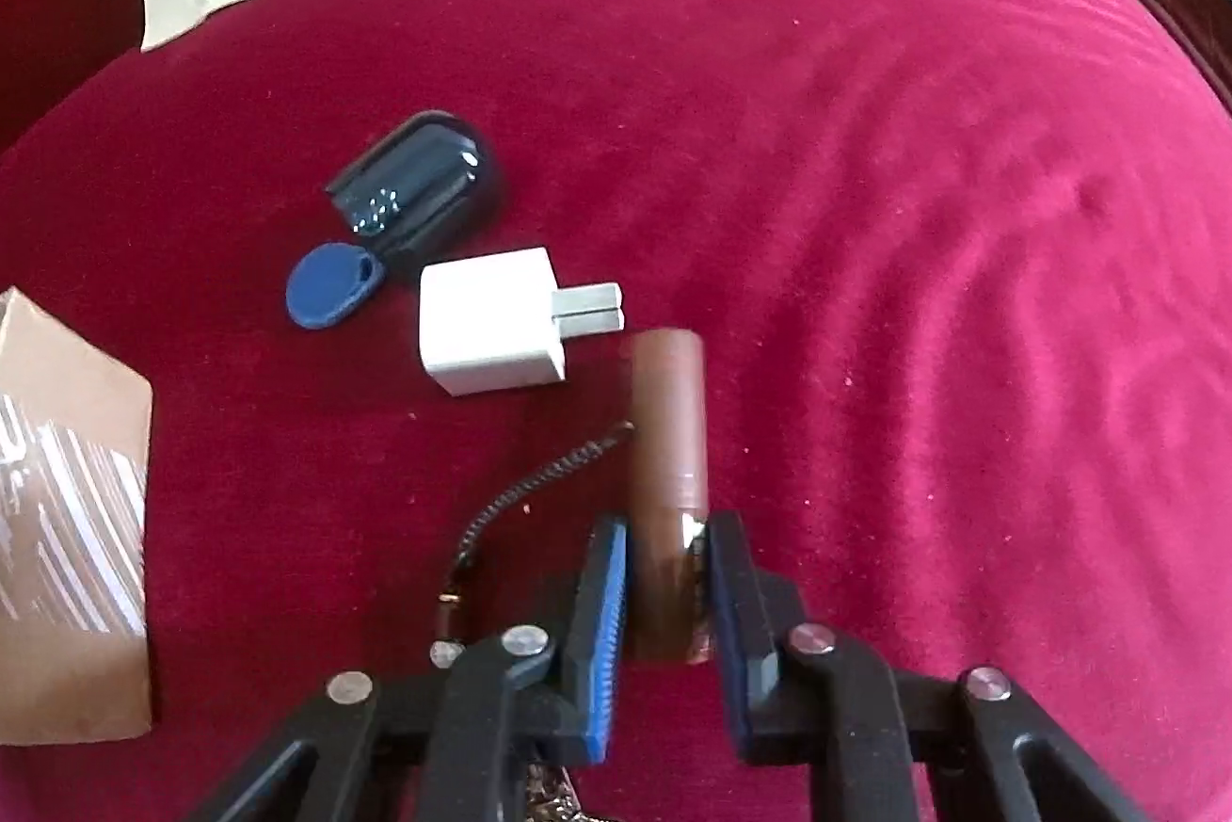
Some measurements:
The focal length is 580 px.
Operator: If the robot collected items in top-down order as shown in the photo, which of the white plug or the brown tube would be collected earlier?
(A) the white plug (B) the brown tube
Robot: A
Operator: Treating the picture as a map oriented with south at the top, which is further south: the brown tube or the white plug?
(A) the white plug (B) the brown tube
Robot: A
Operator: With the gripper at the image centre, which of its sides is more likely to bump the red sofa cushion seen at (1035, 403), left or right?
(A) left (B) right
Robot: B
